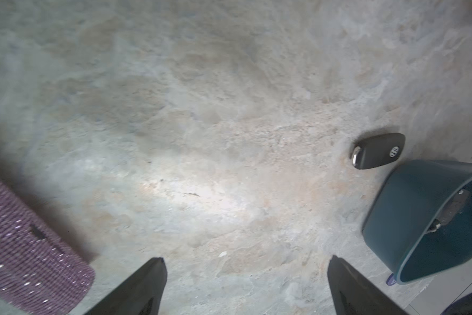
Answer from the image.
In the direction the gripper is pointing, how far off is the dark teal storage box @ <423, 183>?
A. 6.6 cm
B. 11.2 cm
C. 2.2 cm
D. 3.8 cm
B
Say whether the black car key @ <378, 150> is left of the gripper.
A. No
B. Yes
A
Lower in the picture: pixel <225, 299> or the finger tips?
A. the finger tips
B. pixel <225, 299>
B
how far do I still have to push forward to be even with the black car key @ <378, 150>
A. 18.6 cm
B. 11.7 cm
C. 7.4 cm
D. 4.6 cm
B
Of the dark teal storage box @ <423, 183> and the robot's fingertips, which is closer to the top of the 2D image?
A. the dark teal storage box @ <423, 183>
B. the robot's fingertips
A
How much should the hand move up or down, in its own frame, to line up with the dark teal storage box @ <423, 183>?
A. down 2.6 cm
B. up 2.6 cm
A
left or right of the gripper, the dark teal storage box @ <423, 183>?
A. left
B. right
B
